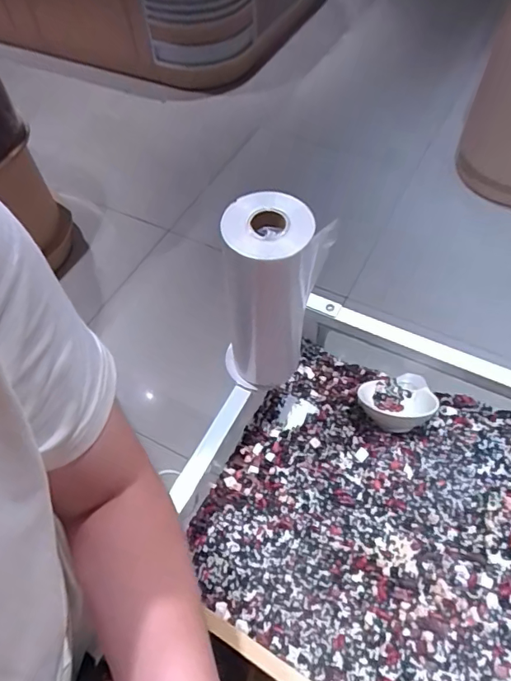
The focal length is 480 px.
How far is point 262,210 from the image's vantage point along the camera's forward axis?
0.46 meters

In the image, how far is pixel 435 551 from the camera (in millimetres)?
550

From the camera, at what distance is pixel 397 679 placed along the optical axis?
47.1 centimetres

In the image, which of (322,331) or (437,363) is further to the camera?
(322,331)

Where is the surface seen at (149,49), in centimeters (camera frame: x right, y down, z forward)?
(-42.7, -117.1, 195.0)

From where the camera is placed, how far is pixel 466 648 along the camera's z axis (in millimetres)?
474

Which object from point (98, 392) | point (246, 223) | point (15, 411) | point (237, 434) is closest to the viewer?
point (15, 411)

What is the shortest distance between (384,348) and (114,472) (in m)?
0.47

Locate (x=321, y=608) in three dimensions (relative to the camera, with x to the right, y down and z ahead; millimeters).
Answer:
(74, 298, 539)

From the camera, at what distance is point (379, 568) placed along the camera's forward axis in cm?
54.1

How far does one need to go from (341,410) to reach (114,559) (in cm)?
45.2

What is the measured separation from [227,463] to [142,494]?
32.1cm

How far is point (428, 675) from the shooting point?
46.5cm

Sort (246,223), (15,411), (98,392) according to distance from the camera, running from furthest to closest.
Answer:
1. (246,223)
2. (98,392)
3. (15,411)

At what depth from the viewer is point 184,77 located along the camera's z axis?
2.20m

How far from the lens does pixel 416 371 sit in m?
0.72

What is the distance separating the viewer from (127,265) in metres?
2.04

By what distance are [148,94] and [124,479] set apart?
2367 mm

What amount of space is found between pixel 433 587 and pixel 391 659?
0.09 meters

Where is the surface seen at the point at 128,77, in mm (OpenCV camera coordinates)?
(-583, -1210, 2231)

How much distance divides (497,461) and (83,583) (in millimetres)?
524

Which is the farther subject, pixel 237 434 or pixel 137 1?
pixel 137 1
